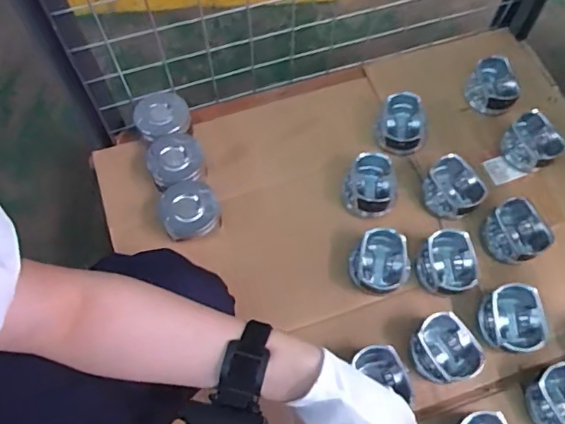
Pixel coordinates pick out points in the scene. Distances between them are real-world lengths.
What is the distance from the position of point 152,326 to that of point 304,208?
1.070ft

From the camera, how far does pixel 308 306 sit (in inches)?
25.56

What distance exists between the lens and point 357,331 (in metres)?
0.640

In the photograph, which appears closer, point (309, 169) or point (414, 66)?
point (309, 169)

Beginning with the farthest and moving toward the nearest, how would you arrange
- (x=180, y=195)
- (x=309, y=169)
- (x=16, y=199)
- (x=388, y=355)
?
(x=16, y=199), (x=309, y=169), (x=180, y=195), (x=388, y=355)

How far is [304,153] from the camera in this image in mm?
740

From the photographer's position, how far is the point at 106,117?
2.429ft

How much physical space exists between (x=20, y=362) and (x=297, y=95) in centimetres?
53.1

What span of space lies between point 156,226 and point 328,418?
37.1cm

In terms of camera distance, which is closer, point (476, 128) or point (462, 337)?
point (462, 337)

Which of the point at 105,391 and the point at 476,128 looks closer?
the point at 105,391

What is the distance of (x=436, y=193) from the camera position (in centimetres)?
69.1

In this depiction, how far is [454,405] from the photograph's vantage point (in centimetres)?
60.5

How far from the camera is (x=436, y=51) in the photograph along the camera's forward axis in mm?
838

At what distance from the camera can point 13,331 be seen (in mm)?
409

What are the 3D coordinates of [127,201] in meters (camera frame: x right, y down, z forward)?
(-0.207, -0.014, 0.698)

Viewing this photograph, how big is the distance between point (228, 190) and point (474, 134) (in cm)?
38.0

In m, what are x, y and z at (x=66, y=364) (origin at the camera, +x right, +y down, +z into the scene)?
(-0.178, 0.126, 0.433)

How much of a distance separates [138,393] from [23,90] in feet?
2.510

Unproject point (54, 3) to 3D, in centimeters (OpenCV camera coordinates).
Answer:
(-24.2, -22.2, 55.6)

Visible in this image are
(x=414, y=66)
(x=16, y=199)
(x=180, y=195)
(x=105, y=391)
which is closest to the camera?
(x=105, y=391)

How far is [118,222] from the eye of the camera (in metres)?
0.686

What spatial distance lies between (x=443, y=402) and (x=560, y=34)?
83.7 centimetres
